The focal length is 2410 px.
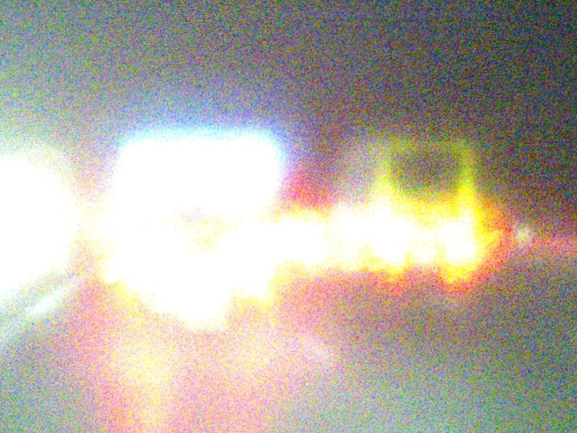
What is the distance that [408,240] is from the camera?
69.7m

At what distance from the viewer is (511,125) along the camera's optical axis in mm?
69966

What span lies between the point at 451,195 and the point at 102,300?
41.6 m

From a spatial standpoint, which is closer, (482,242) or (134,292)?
(134,292)

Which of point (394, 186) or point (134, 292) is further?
point (394, 186)

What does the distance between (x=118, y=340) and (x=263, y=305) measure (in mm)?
1800

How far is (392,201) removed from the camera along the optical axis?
6980cm

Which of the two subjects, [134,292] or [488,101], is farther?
[488,101]

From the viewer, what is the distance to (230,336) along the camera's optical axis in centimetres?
2891

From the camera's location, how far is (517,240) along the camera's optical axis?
229 feet

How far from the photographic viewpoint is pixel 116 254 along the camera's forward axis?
28872 mm

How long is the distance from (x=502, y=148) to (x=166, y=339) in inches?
1651

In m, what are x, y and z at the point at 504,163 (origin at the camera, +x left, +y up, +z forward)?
(-6.23, 1.51, 70.01)

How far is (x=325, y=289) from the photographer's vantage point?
2906 cm

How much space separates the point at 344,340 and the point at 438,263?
40975 millimetres

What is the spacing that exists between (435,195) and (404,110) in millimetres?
2593

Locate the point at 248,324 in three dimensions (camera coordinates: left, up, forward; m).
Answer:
(0.48, -1.29, 28.86)

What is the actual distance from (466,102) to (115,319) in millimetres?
41862

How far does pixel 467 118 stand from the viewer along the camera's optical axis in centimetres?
6981

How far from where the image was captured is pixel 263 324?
94.8ft

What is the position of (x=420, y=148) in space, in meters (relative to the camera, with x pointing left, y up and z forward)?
(-3.80, 1.94, 69.76)
